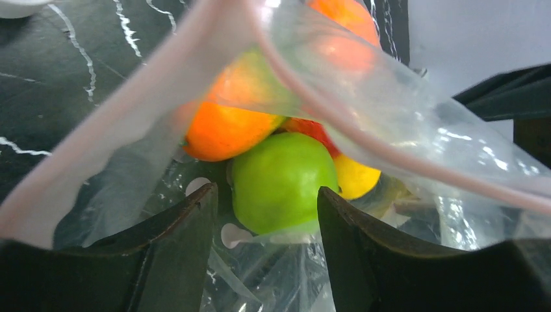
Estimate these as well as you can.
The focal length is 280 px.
gripper tip distance to the green apple ... 2.9 cm
